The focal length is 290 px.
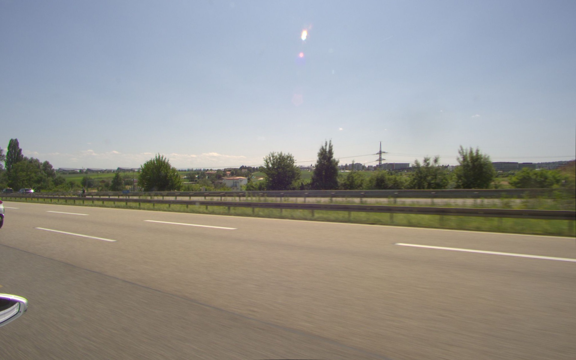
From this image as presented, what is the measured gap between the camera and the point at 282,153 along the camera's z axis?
39594 millimetres

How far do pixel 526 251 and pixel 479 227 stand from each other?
445 cm

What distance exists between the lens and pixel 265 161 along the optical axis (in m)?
40.4

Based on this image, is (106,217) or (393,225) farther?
(106,217)

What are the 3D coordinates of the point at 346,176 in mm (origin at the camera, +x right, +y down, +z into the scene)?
(6921, -1023, 34934)

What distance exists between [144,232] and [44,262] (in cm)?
405

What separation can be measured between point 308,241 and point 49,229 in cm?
999

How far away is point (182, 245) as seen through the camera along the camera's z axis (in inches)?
312

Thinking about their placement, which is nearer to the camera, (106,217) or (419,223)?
(419,223)

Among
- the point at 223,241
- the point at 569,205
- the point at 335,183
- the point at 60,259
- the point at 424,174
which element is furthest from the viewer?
the point at 335,183

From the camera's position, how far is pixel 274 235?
32.2 ft

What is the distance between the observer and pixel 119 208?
74.7 feet

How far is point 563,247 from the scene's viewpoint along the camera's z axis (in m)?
7.85

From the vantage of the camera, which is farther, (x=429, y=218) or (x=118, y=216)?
(x=118, y=216)

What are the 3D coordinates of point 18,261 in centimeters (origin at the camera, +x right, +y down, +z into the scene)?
(-567, 153, 619)

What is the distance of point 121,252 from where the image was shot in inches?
279

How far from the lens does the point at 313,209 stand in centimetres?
1492

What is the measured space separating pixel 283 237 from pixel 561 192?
13.4 meters

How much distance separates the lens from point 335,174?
36332 mm

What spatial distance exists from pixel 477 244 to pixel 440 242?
3.11ft

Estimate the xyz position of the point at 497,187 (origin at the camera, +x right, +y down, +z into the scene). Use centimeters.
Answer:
(1937, 17, 2727)

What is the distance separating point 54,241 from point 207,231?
14.5 feet

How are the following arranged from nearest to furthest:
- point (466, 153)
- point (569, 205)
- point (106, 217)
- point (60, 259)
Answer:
point (60, 259)
point (569, 205)
point (106, 217)
point (466, 153)
